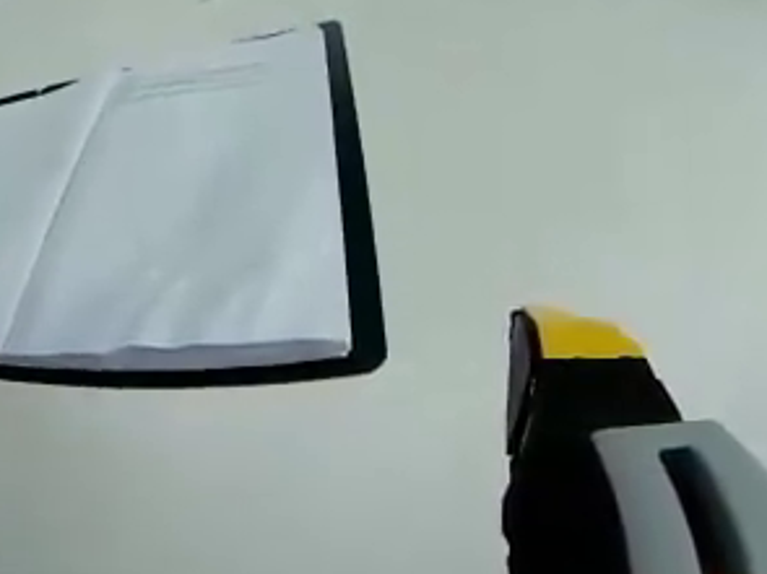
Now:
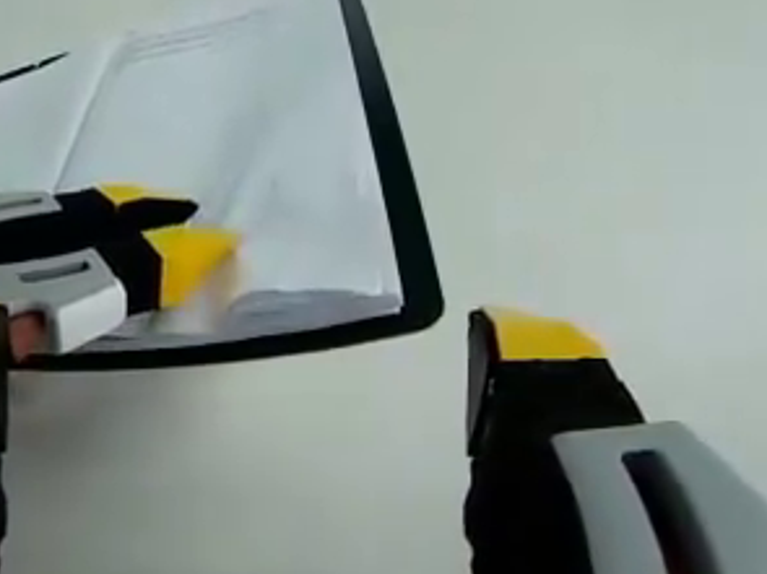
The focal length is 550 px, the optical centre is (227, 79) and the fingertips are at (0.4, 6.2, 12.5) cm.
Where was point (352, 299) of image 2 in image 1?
[307, 341]
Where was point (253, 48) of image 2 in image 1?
[243, 97]
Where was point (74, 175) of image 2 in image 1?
[70, 206]
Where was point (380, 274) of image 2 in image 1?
[334, 320]
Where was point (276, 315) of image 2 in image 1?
[239, 350]
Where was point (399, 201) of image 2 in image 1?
[357, 253]
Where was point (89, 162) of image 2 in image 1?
[85, 195]
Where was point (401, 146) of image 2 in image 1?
[367, 202]
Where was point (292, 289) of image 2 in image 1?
[255, 328]
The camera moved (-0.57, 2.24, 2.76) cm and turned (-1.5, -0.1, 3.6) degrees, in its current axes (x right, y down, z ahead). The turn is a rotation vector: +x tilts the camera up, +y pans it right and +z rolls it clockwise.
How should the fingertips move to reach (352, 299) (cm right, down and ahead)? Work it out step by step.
Match in image 1: (307, 341)
Lens distortion: significant, but it mostly cancels in the depth
Corrected for the turn = (307, 341) rotated by (1.5, 0.1, -3.6) degrees = (323, 318)
Shift in x = 323 - 352 = -29 px
Pixels from centre = 323 - 227 = 96 px
Depth = (focal length * move right - pixels from centre * move ahead) / shift = (550 * (-0.57) - 96 * 2.76) / (-29) = (-313.5 - 264.96) / (-29) = -578.46 / (-29) = 19.9 cm
Right of the camera ≈ 4.9 cm
Down from the camera ≈ 8.7 cm
Offset = (right, down, depth) - fingertips = (4.9, 8.7, 19.9) - (0.4, 6.2, 12.5) = (4.5, 2.5, 7.4) cm
Between the fingers? no
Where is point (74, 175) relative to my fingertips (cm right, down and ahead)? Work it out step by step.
Match in image 1: (70, 206)
Lens distortion: too large to triangulate
Depth ≈ 32.6 cm
Right of the camera ≈ -9.4 cm
Down from the camera ≈ 5.9 cm
Offset = (right, down, depth) - fingertips = (-9.4, 5.9, 32.6) - (0.4, 6.2, 12.5) = (-9.8, -0.3, 20.1) cm
Between the fingers? no
